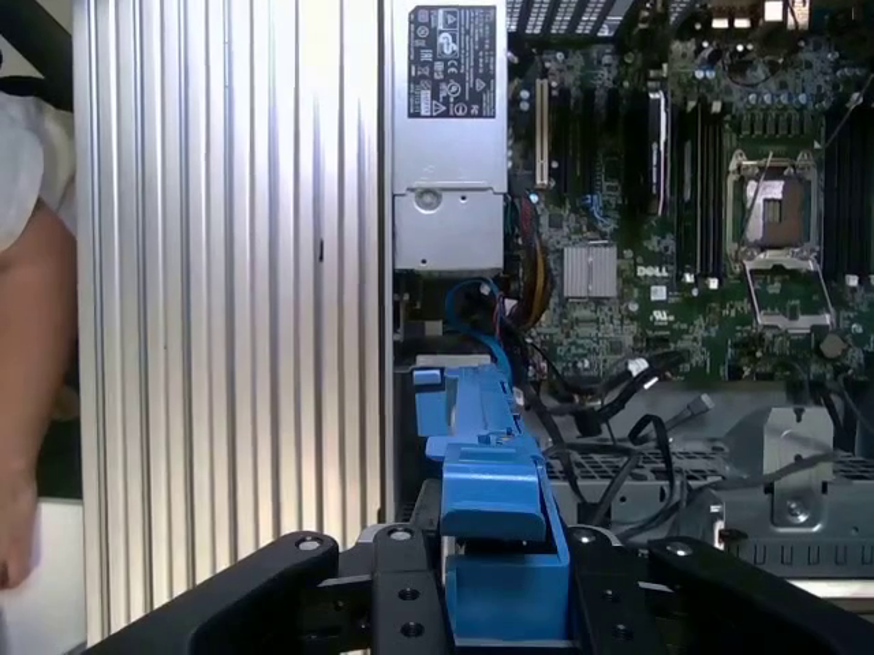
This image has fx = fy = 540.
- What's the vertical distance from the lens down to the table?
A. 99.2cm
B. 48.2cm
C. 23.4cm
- B. 48.2cm
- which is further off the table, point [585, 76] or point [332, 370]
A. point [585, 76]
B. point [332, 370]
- A. point [585, 76]
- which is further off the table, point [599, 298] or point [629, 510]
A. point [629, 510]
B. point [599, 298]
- A. point [629, 510]
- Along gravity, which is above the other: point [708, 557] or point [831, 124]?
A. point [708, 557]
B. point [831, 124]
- A. point [708, 557]
